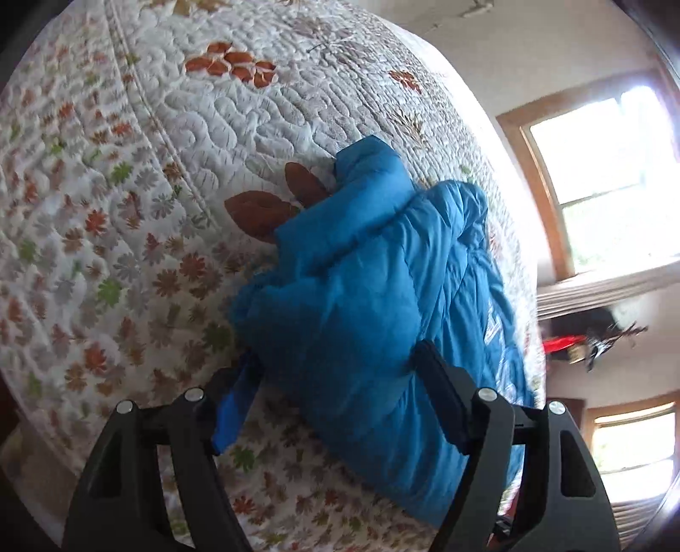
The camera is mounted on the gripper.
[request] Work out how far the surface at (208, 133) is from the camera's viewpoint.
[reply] 127 millimeters.
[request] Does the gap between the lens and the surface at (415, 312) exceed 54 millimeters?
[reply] Yes.
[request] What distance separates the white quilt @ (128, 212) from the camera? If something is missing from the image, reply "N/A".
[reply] 94 millimeters.
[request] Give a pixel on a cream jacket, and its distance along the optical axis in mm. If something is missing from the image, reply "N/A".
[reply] N/A
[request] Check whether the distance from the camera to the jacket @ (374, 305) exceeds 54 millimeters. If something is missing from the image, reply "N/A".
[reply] Yes.
